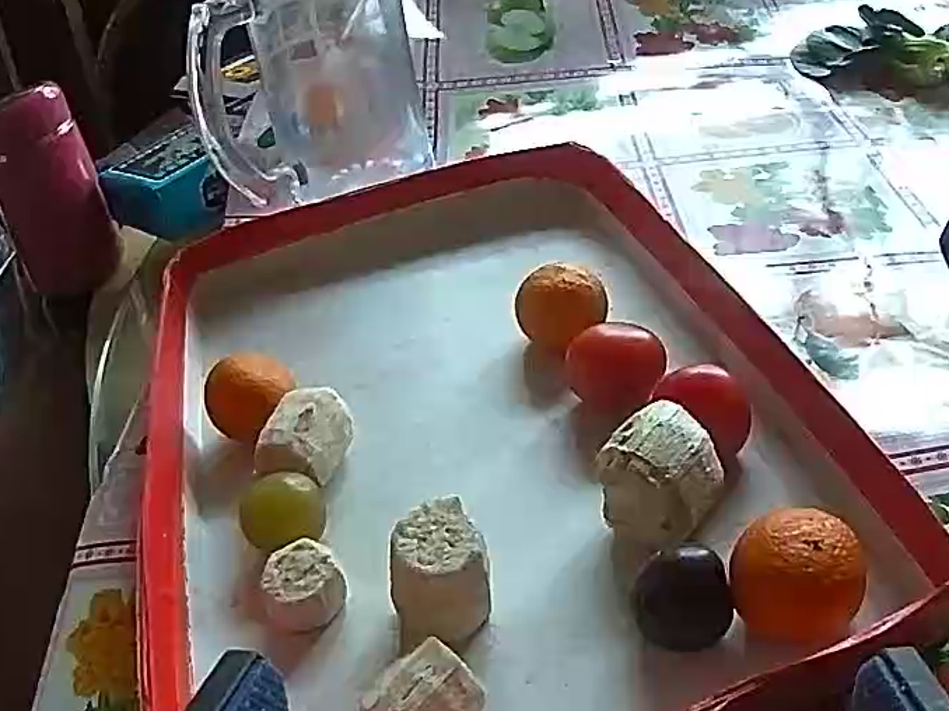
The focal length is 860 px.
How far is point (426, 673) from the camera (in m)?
0.196
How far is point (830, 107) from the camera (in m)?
0.485
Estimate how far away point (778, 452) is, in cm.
27.2
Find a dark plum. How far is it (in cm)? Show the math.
Pixel: (685, 598)
Edges: (669, 552), (694, 653)
Apparent span = √((694 − 669)² + (653 − 552)²) = 104 px
Actual span ≈ 2.6 cm
Distance = focal length × actual span / apparent span = 860 × 2.6 / 104 = 21.5 cm
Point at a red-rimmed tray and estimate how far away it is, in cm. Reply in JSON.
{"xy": [164, 406], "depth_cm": 28.9}
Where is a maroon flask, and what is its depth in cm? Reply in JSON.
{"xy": [42, 188], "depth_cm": 44.3}
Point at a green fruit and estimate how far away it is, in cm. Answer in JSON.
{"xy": [283, 507], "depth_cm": 24.9}
